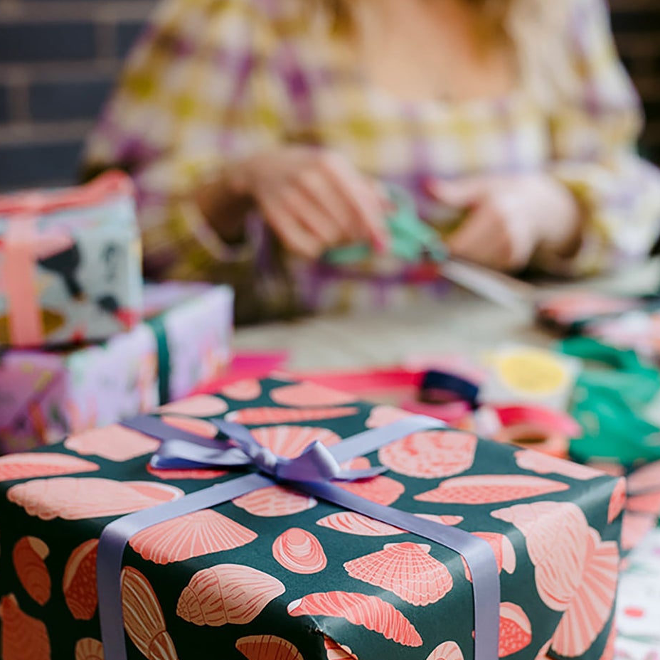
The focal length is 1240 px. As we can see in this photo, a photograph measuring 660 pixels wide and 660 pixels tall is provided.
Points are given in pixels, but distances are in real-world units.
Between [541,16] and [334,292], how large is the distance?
51 cm

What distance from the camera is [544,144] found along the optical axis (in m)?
1.82

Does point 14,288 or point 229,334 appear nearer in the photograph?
point 14,288

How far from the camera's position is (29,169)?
2.26m

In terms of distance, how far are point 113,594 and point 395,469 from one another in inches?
6.6

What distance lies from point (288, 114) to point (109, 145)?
0.25 m

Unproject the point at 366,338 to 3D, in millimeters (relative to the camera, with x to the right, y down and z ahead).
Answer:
(39, 9, 1302)

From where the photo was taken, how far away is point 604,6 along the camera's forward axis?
9.10 ft

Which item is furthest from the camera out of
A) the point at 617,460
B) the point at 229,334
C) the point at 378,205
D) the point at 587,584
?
the point at 378,205

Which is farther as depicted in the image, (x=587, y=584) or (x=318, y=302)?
(x=318, y=302)

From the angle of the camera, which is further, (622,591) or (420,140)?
(420,140)

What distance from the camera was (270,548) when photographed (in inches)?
22.9

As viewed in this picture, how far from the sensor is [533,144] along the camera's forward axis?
1.78m

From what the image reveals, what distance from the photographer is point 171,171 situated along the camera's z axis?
1.57 m

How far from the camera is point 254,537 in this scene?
0.59 metres

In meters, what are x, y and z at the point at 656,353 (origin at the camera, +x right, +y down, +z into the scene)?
(0.31, 0.02, 1.19)

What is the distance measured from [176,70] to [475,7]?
46 cm

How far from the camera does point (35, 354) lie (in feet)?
3.06

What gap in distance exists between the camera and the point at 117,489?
2.13 ft

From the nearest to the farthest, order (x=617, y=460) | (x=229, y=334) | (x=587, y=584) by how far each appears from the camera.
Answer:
(x=587, y=584) < (x=617, y=460) < (x=229, y=334)

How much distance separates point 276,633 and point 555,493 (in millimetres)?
186

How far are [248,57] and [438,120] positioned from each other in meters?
0.27

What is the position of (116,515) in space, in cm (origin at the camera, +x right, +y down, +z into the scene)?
(-10, 9, 61)
